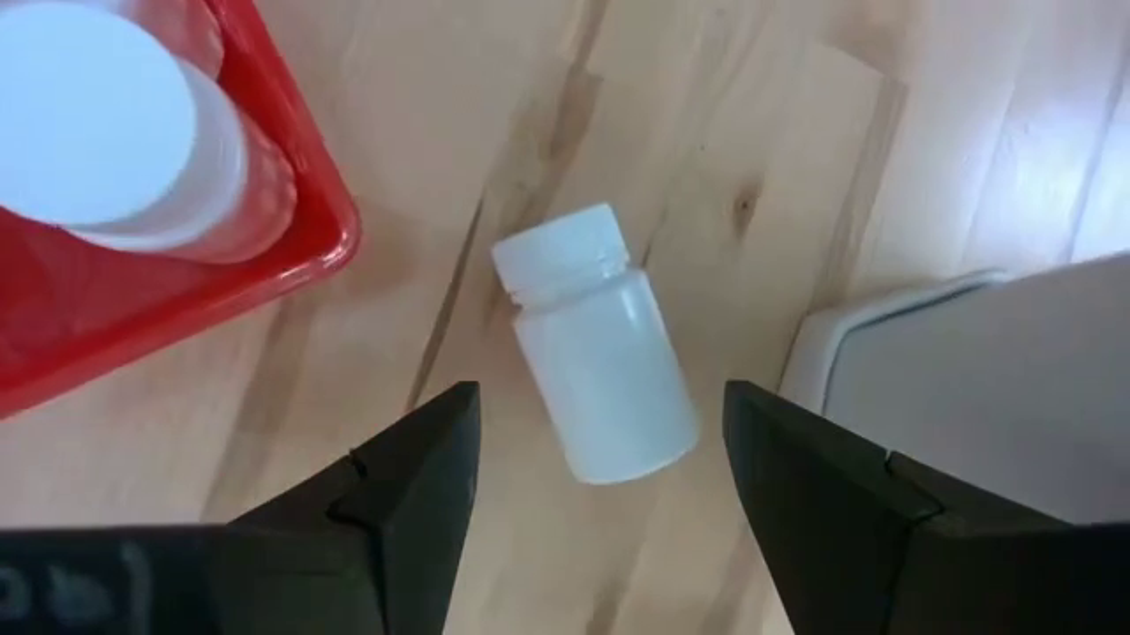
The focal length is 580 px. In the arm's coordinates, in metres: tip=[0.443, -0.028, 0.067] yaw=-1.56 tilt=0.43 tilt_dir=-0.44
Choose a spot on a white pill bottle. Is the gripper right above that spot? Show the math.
White pill bottle: pixel (597, 369)
Spot straight below the gripper: (572, 389)
Error right in the picture: about 0.006 m
Error up in the picture: about 0.005 m
Picture right, in the arm's axes = (cos(yaw), sin(yaw)) = (cos(-1.56), sin(-1.56)) = (0.011, -1.000)
Picture up, in the arm's axes = (-sin(yaw), cos(yaw)) = (1.000, 0.011)
Move = error right * picture right + error up * picture up = 0.006 * (0.011, -1.000) + 0.005 * (1.000, 0.011) = (0.005, -0.006) m
Target = tip + move = (0.443, -0.028) + (0.005, -0.006) = (0.448, -0.034) m
Length of the move = sqrt(0.005^2 + (-0.006)^2) = 0.008 m
Lined up (within 0.02 m)? 0.008 < 0.02, so yes
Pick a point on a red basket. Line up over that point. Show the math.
Red basket: pixel (106, 300)
Spot straight below the gripper: (572, 389)
Error right in the picture: about -0.122 m
Error up in the picture: about 0.022 m
Picture right, in the arm's axes = (cos(yaw), sin(yaw)) = (cos(-1.56), sin(-1.56)) = (0.011, -1.000)
Picture up, in the arm's axes = (-sin(yaw), cos(yaw)) = (1.000, 0.011)
Move = error right * picture right + error up * picture up = -0.122 * (0.011, -1.000) + 0.022 * (1.000, 0.011) = (0.021, 0.122) m
Target = tip + move = (0.443, -0.028) + (0.021, 0.122) = (0.464, 0.094) m
Length of the move = sqrt(0.021^2 + 0.122^2) = 0.124 m
Lined up before the move (within 0.02 m)? 0.124 >= 0.02, so no
